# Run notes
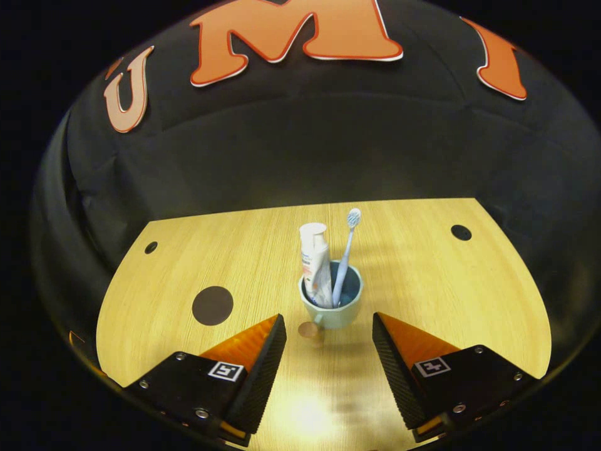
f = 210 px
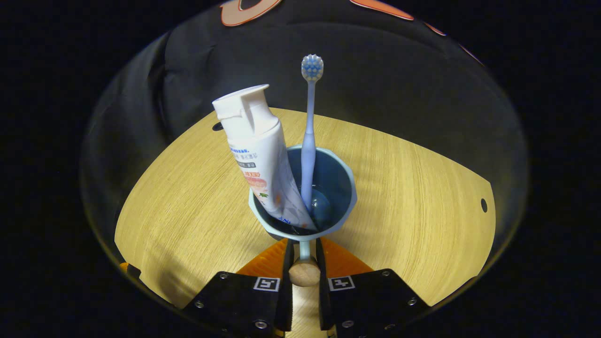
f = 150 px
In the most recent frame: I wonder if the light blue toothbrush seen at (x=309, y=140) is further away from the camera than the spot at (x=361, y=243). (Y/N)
N.
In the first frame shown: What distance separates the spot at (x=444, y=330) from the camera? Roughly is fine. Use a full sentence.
The distance between the lens and the spot at (x=444, y=330) is 210 mm.
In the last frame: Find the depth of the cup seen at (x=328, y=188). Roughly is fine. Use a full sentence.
From the lens, the cup seen at (x=328, y=188) is about 173 mm away.
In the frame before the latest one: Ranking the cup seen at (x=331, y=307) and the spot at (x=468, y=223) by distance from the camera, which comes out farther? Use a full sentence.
Of the cup seen at (x=331, y=307) and the spot at (x=468, y=223), the more distant from the viewpoint is the spot at (x=468, y=223).
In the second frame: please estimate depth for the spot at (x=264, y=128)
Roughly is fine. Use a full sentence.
In camera coordinates, the spot at (x=264, y=128) has a depth of 71 mm.
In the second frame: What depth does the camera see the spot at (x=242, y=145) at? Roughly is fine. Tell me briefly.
The depth of the spot at (x=242, y=145) is 69 mm.
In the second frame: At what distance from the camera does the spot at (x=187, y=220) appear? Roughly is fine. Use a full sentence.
In camera coordinates, the spot at (x=187, y=220) has a depth of 192 mm.
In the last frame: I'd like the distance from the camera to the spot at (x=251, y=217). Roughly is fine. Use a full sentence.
From the look of it, the spot at (x=251, y=217) is 204 mm from the camera.
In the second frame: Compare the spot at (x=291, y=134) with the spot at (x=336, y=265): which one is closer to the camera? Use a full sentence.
Of the spot at (x=291, y=134) and the spot at (x=336, y=265), the shallower in depth is the spot at (x=336, y=265).
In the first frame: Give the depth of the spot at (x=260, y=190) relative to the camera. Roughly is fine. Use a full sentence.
The spot at (x=260, y=190) appears at a camera distance of 479 mm.
